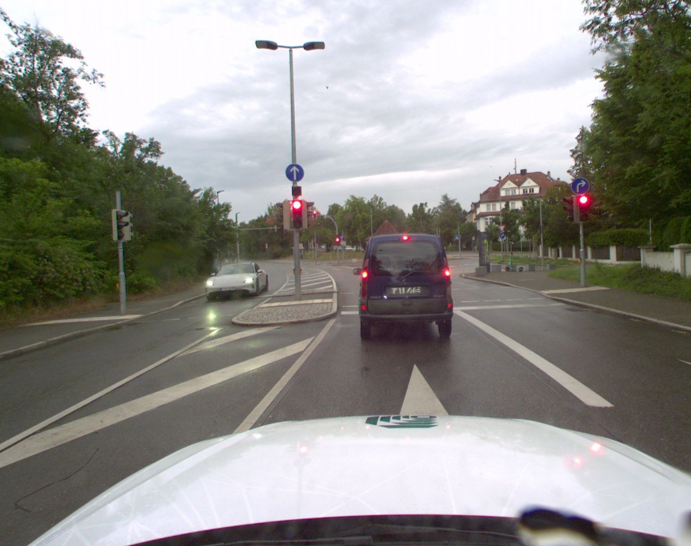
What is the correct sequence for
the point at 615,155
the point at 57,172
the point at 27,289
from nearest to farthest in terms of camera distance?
the point at 615,155 < the point at 27,289 < the point at 57,172

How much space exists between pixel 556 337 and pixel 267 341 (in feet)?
16.5

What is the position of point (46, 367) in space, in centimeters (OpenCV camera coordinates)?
(-455, 142, 742)

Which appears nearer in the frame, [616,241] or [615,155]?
[615,155]

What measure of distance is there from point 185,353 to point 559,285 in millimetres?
12892

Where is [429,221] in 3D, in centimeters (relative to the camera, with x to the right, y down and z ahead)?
(1517, -921, 7555)

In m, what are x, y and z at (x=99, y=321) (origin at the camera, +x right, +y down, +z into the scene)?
(-6.71, 1.28, 13.08)

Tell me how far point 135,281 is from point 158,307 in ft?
15.5

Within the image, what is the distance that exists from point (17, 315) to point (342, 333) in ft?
36.5

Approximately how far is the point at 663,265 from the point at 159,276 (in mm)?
22621

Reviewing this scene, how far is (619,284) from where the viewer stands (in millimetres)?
13655

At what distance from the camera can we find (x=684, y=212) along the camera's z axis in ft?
47.3

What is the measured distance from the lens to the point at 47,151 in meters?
25.1

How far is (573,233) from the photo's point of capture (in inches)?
1488

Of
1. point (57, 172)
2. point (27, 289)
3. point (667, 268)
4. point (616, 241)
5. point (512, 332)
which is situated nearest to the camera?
point (512, 332)

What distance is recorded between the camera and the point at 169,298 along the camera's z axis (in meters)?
19.2

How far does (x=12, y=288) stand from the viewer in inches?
558

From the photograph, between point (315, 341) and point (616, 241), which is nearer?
point (315, 341)

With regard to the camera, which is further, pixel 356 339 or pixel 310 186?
pixel 310 186

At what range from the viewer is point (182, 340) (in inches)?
358

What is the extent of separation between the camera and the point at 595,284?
14.5 m

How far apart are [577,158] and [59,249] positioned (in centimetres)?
4263

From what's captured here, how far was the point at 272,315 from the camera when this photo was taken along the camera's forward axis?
1066 centimetres
